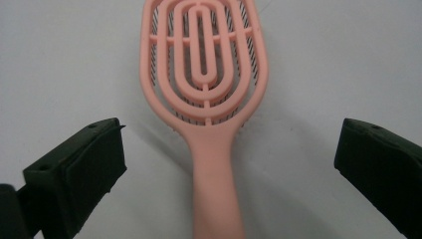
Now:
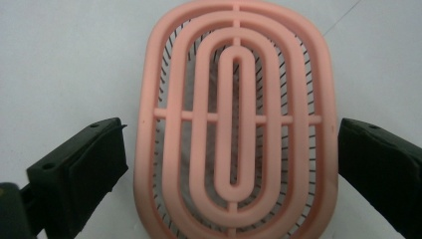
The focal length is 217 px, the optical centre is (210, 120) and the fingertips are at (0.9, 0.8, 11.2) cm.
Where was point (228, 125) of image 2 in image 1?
[196, 43]
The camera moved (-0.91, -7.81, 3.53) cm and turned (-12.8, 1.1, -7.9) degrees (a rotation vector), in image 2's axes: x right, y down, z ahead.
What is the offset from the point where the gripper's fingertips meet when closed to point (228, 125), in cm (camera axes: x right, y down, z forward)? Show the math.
Match in image 1: (196, 43)
Lens distortion: small
Corrected for the turn = (196, 43) rotated by (12.8, -1.1, 7.9) degrees = (206, -19)
Shift in y = -19 - 125 = -144 px
Pixels from centre = -19 - 120 = -139 px
Depth = (focal length * move down - pixels from centre * move ahead) / shift = (217 * (-7.81) - (-139) * 3.53) / (-144) = (-1694.77 - (-490.67)) / (-144) = -1204.1 / (-144) = 8.4 cm
Right of the camera = (x - centre x) * depth / focal length = (228 - 210) * 8.4 / 217 = 0.7 cm
Down from the camera = (y - centre y) * depth / focal length = (125 - 120) * 8.4 / 217 = 0.2 cm
From the fingertips = (right, down, depth) - fingertips = (0.7, 0.2, 8.4) - (0.9, 0.8, 11.2) = (-0.2, -0.6, -2.8) cm
Between the fingers? maybe
